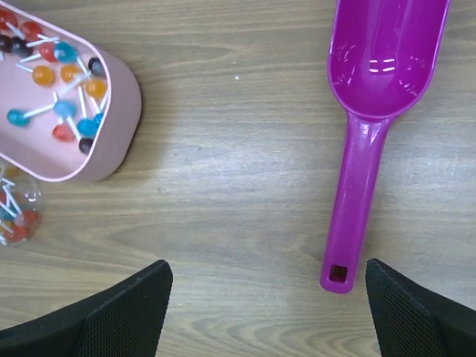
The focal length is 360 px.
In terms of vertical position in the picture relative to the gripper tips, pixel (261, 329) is further down.
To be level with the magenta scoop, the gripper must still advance 140 mm.
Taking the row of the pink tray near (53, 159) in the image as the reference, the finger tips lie below it.
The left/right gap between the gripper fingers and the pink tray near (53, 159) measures 186 mm left.
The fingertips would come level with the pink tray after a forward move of 153 mm.
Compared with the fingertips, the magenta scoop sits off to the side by 71 mm right.
